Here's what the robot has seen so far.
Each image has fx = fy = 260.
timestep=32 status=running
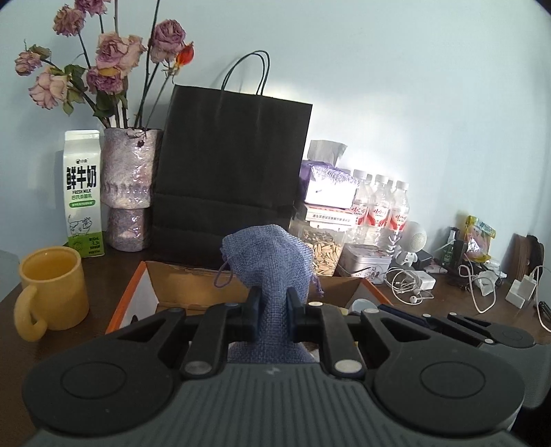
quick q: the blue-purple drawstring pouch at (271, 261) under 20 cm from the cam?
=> yes
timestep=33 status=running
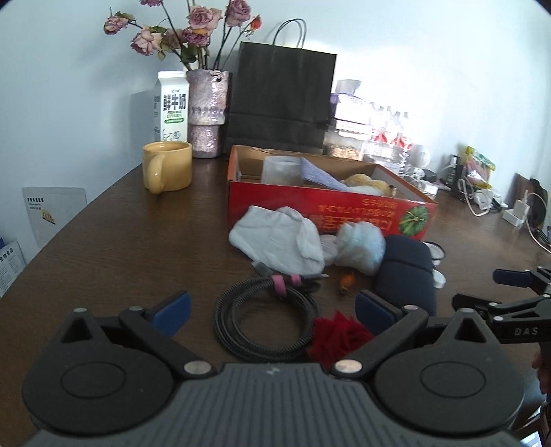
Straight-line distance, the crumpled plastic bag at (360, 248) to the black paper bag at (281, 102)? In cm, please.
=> 48.5 cm
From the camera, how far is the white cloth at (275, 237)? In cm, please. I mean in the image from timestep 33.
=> 29.4 cm
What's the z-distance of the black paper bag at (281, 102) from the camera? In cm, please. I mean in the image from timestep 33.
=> 60.2 cm
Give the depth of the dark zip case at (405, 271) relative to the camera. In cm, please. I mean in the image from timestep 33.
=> 25.3 cm
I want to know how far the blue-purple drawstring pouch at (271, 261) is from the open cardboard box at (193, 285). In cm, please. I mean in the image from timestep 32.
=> 22.1 cm
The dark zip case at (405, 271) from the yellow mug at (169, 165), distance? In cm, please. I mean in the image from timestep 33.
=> 39.3 cm
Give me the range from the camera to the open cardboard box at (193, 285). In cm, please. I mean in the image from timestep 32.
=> 33.1 cm
